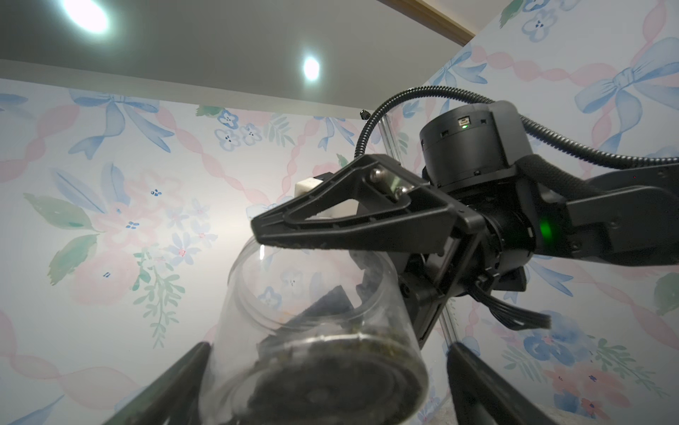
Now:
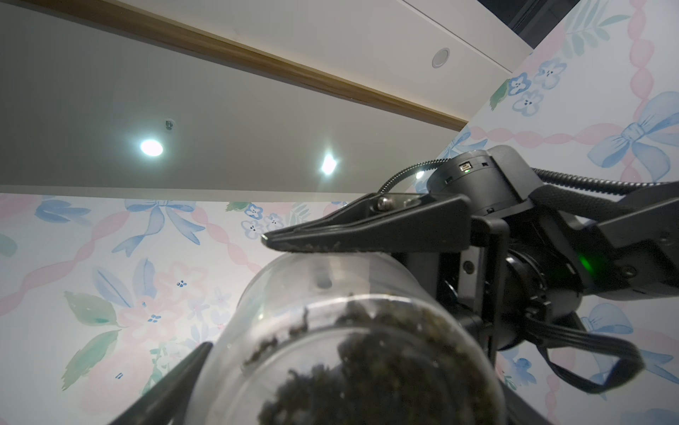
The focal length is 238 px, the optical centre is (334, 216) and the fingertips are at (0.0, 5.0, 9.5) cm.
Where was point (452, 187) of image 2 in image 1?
[446, 142]
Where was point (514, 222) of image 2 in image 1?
[495, 184]
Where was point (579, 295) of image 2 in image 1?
[530, 254]
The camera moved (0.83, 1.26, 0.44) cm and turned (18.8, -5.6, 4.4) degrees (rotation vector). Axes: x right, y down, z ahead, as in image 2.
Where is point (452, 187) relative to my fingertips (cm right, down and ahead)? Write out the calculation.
Same point in image 1: (446, 142)
Lens distortion: small, but non-square pixels can throw off triangulation
Estimated depth ~ 18.5 cm
Right of the camera ~ 9.2 cm
Down from the camera ~ -2.1 cm
From the fingertips = (right, down, depth) - fingertips = (9.2, -2.1, 18.5) - (0.0, 5.0, 9.5) = (9.2, -7.1, 9.0) cm
Between the fingers? no
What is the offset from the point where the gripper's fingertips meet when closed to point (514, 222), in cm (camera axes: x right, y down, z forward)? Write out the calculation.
Same point in image 1: (495, 184)
Lens distortion: small, but non-square pixels can throw off triangulation
Estimated depth ~ 16.7 cm
Right of the camera = (x - centre x) * depth / focal length = (514 - 334) * 16.7 / 238 = 12.6 cm
Down from the camera = (y - centre y) * depth / focal length = (222 - 216) * 16.7 / 238 = 0.4 cm
From the fingertips = (right, down, depth) - fingertips = (12.6, 0.4, 16.7) - (0.0, 5.0, 9.5) = (12.6, -4.6, 7.2) cm
Between the fingers? no
